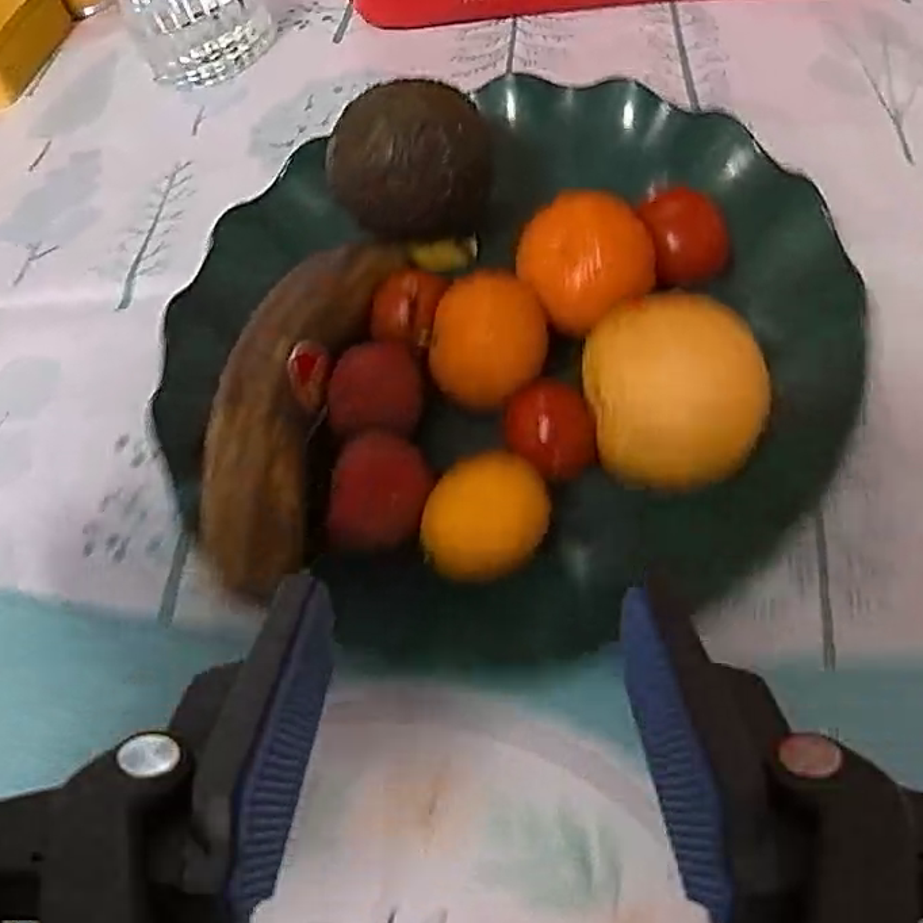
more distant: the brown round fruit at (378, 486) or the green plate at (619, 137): The green plate
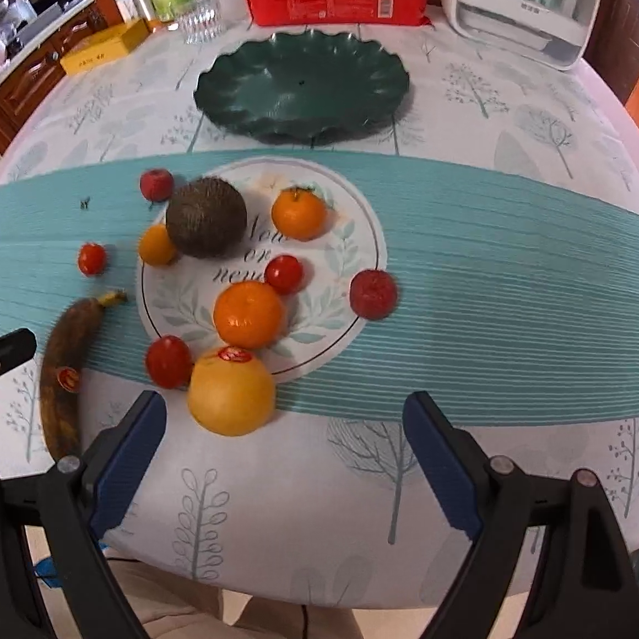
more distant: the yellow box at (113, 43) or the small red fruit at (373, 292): The yellow box
